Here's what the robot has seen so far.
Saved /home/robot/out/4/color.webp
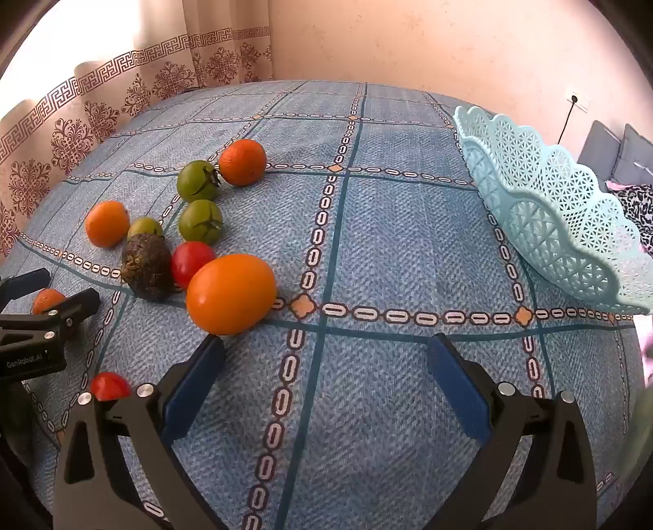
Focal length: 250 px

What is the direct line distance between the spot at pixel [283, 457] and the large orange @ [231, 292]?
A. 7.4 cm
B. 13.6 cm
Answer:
A
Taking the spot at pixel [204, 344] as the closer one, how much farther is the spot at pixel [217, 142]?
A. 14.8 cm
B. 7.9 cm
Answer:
A
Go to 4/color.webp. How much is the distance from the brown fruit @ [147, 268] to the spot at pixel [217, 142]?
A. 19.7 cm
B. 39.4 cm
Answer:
A
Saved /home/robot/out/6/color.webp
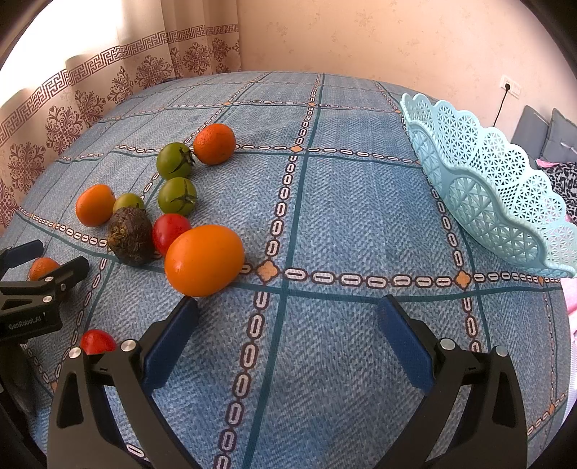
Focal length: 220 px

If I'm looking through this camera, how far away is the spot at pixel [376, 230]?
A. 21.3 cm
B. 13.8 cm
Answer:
B
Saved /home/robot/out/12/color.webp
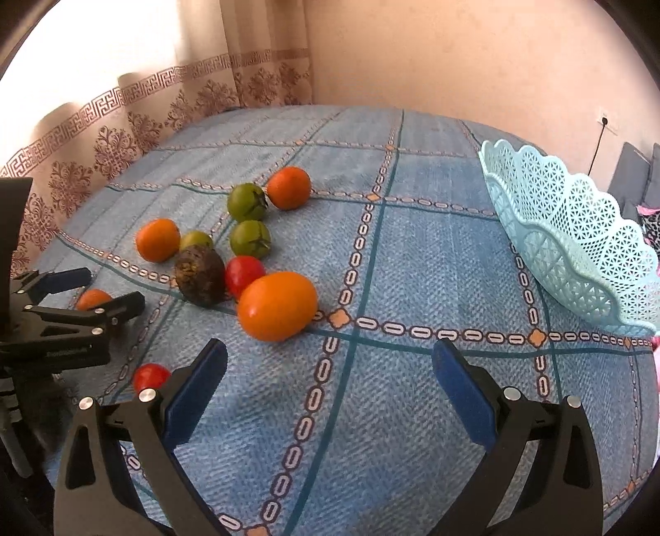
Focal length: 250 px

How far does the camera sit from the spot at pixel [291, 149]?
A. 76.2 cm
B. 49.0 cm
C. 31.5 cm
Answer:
C
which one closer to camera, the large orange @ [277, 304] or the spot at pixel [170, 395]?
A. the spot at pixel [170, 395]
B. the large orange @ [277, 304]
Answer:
A
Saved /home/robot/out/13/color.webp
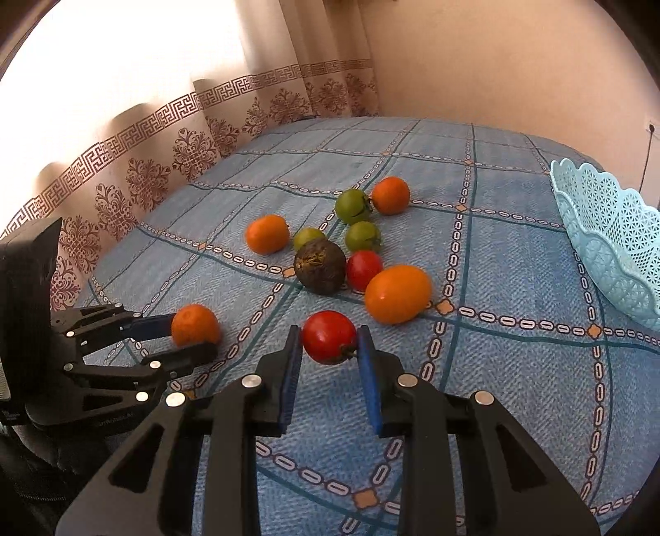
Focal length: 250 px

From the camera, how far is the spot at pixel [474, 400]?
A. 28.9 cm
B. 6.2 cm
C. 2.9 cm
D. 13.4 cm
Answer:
B
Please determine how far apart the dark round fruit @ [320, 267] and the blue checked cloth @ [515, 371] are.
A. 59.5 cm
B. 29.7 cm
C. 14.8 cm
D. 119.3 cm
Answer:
C
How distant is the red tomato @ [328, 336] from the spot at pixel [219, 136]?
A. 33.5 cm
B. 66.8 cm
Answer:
B
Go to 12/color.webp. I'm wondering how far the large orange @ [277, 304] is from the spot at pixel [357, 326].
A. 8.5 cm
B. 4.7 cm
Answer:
B
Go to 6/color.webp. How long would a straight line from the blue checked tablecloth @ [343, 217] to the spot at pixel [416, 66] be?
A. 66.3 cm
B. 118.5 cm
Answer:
B
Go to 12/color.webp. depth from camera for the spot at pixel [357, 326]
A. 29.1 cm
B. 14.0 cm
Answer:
B
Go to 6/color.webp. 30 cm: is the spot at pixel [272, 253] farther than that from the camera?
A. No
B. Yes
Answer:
A
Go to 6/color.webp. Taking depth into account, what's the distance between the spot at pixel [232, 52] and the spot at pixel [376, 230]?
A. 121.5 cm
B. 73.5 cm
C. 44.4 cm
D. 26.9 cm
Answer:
A
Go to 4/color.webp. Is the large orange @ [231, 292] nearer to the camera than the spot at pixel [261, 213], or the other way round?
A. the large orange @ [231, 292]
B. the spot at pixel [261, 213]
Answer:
A
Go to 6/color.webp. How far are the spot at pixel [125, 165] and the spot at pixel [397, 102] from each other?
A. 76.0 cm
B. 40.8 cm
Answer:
B
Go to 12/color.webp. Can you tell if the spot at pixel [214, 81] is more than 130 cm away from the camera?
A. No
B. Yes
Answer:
A
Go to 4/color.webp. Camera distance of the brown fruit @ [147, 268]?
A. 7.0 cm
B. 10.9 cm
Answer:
B
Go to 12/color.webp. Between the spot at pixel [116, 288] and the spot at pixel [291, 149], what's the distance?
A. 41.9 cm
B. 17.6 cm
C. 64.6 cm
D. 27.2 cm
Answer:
D
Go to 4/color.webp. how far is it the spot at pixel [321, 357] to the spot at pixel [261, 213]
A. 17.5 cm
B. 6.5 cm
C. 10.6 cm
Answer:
C
